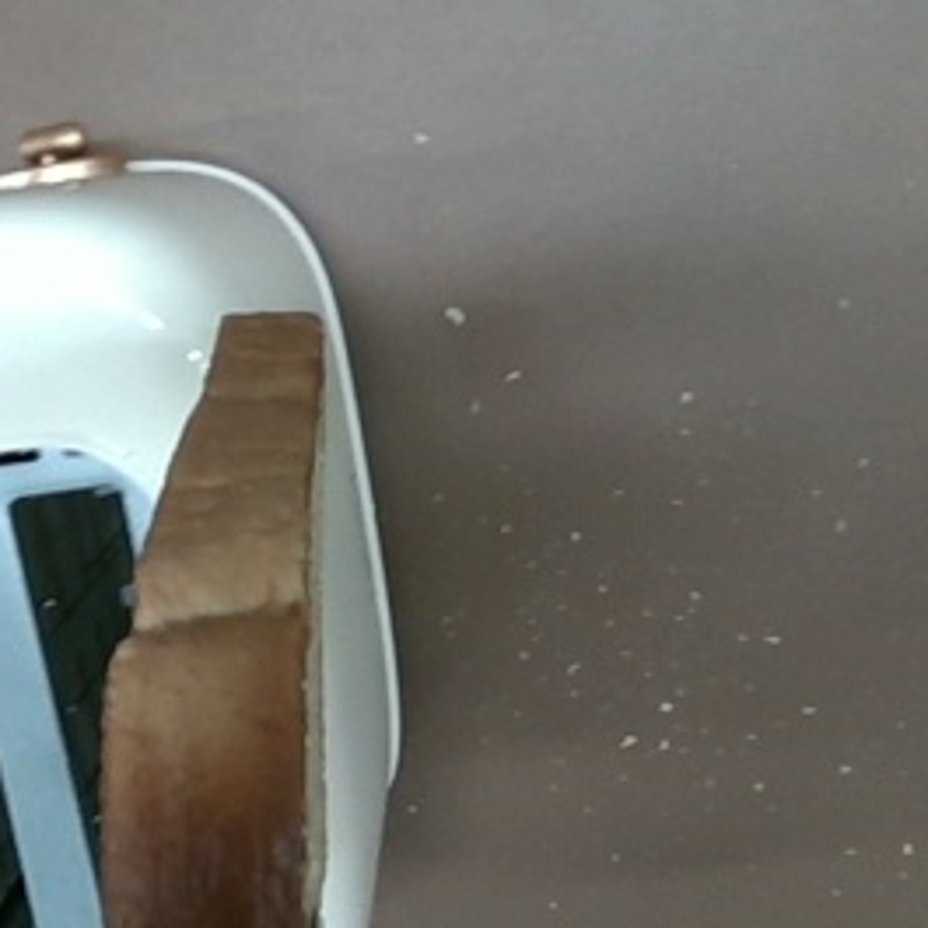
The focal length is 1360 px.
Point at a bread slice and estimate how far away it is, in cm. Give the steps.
Pixel: (215, 674)
Endpoints: (107, 690), (317, 692)
Size in the image = sqrt((317 - 107)^2 + (692 - 690)^2) = 210 px
True size ≈ 2.0 cm
Distance = focal length * true size / size in the image = 1360 * 2.0 / 210 = 13.0 cm
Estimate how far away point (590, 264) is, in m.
0.42
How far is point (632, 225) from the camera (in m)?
0.41
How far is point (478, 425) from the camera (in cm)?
43.4
